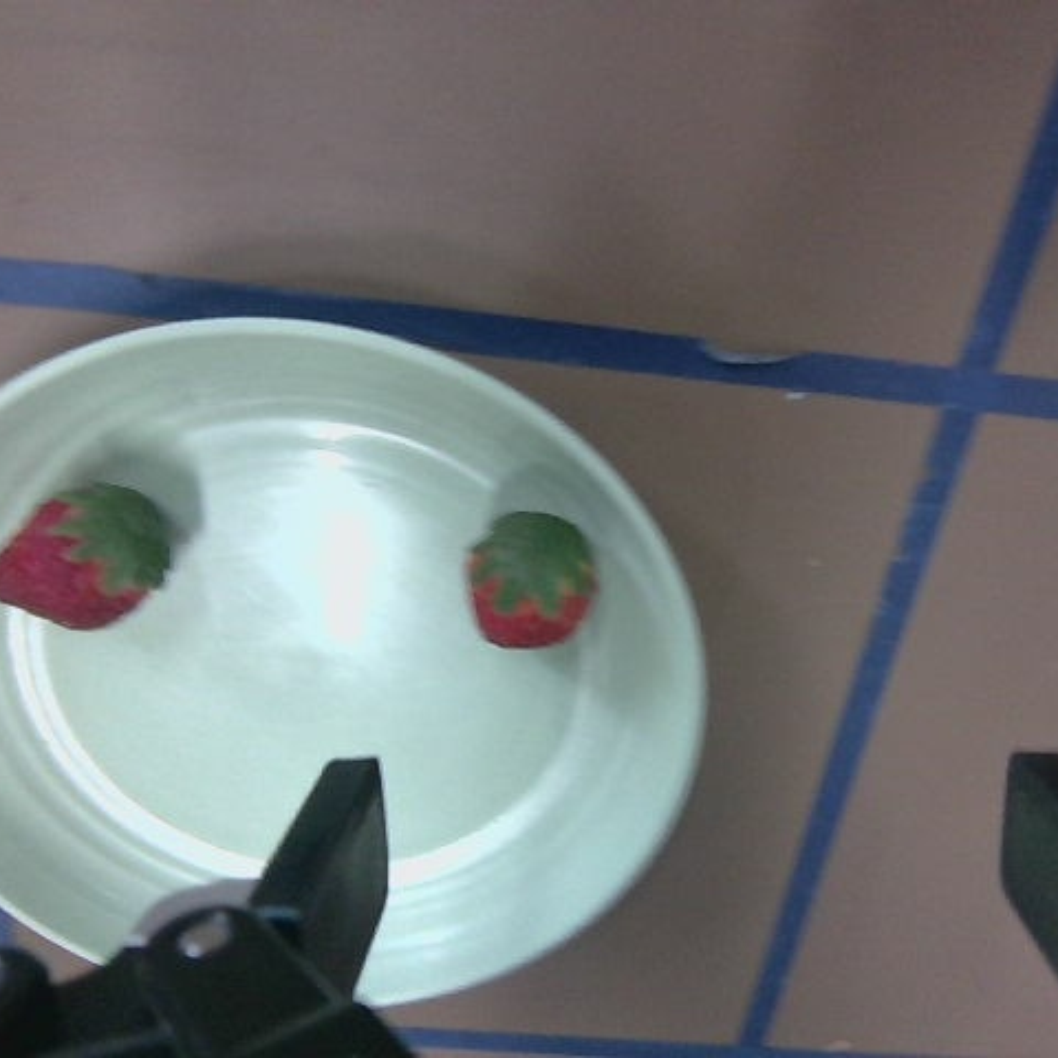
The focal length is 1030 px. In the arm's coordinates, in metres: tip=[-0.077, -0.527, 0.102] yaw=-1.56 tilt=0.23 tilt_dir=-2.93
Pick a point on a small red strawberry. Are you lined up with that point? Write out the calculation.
Small red strawberry: pixel (82, 563)
Going straight down, the gripper lands at: (659, 556)
Offset right in the image ≈ -0.122 m
Offset up in the image ≈ 0.006 m
Image right, in the arm's axes = (cos(yaw), sin(yaw)) = (cos(-1.56), sin(-1.56)) = (0.011, -1.000)
Image up, in the arm's axes = (-sin(yaw), cos(yaw)) = (1.000, 0.011)
Move = offset right * image right + offset up * image up = -0.122 * (0.011, -1.000) + 0.006 * (1.000, 0.011) = (0.005, 0.122) m
Target = tip + move = (-0.077, -0.527) + (0.005, 0.122) = (-0.072, -0.405) m
Length of the move = sqrt(0.005^2 + 0.122^2) = 0.122 m
Lined up (within 0.02 m)? 0.122 >= 0.02, so no
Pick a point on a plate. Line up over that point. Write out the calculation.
Plate: pixel (106, 770)
Going straight down, the gripper lands at: (659, 556)
Offset right in the image ≈ -0.146 m
Offset up in the image ≈ -0.067 m
Image right, in the arm's axes = (cos(yaw), sin(yaw)) = (cos(-1.56), sin(-1.56)) = (0.011, -1.000)
Image up, in the arm's axes = (-sin(yaw), cos(yaw)) = (1.000, 0.011)
Move = offset right * image right + offset up * image up = -0.146 * (0.011, -1.000) + (-0.067) * (1.000, 0.011) = (-0.069, 0.145) m
Target = tip + move = (-0.077, -0.527) + (-0.069, 0.145) = (-0.146, -0.382) m
Length of the move = sqrt((-0.069)^2 + 0.145^2) = 0.161 m
Already lined up (within 0.02 m)? 0.161 >= 0.02, so no
